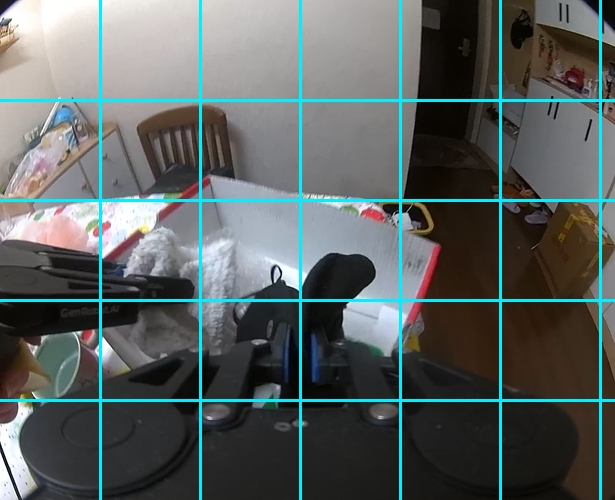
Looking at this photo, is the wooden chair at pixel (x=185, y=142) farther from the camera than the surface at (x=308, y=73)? Yes
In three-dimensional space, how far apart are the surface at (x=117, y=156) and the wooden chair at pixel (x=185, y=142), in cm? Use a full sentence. Measured point to point, the surface at (x=117, y=156) and the wooden chair at pixel (x=185, y=142) are 33.5 cm apart.
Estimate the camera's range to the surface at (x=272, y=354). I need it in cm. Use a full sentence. Seen from the camera, the surface at (x=272, y=354) lies at a depth of 10.4 cm.
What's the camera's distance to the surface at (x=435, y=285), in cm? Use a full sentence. The z-distance from the camera to the surface at (x=435, y=285) is 125.0 cm.
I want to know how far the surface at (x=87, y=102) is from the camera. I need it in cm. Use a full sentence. The surface at (x=87, y=102) lies at roughly 88.3 cm from the camera.
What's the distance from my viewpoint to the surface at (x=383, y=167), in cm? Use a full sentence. The estimated depth of the surface at (x=383, y=167) from the camera is 114.4 cm.
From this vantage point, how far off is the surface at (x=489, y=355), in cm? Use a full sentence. The surface at (x=489, y=355) is at a depth of 96.9 cm.
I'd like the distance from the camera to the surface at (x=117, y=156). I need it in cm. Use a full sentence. The surface at (x=117, y=156) lies at roughly 102.6 cm from the camera.
